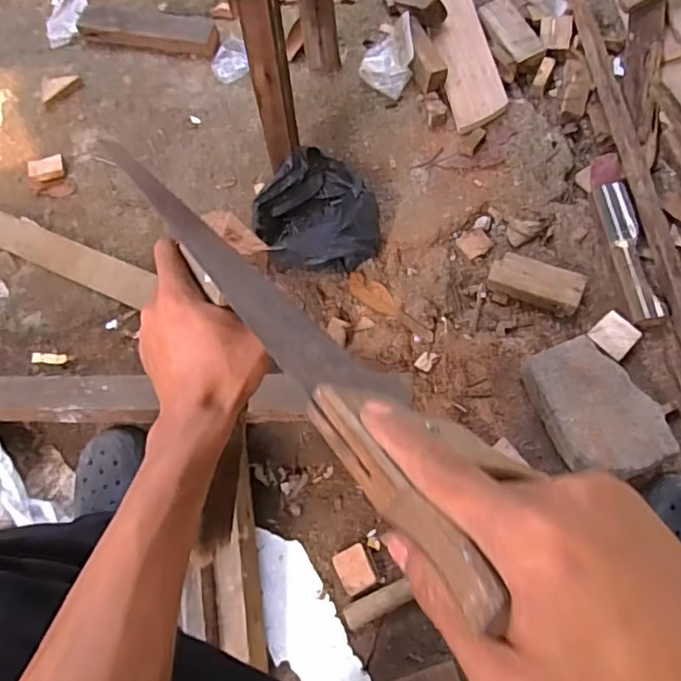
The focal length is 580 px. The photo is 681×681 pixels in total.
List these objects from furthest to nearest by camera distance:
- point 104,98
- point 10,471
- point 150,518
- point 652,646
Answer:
1. point 104,98
2. point 10,471
3. point 150,518
4. point 652,646

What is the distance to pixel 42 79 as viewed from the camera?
1169 millimetres

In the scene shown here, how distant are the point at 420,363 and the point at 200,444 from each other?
1.855ft

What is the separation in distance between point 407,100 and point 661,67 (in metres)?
0.449

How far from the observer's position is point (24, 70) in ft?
3.887

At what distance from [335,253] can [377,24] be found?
0.553 metres

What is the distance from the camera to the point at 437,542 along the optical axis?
209 millimetres

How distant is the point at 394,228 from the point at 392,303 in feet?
0.432

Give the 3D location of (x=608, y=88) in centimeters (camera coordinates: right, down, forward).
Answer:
(46.8, -44.0, 98.7)

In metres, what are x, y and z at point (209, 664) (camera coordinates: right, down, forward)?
(-0.095, 0.238, 0.436)

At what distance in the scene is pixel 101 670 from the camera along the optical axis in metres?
0.293

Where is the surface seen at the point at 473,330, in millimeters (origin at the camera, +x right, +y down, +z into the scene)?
(209, -16, 903)

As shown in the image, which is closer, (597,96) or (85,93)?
(597,96)

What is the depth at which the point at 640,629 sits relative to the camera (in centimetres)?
17.1

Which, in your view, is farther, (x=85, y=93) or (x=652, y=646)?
(x=85, y=93)

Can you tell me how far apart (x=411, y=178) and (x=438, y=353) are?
1.064 ft

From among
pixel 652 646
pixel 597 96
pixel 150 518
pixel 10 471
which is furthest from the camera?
pixel 597 96

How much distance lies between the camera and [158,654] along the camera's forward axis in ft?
1.031

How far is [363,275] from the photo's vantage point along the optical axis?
0.967 meters

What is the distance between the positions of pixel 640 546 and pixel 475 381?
683mm

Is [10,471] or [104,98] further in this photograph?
[104,98]

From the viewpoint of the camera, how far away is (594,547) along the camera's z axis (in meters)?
0.177

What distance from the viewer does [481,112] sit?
1.008 meters
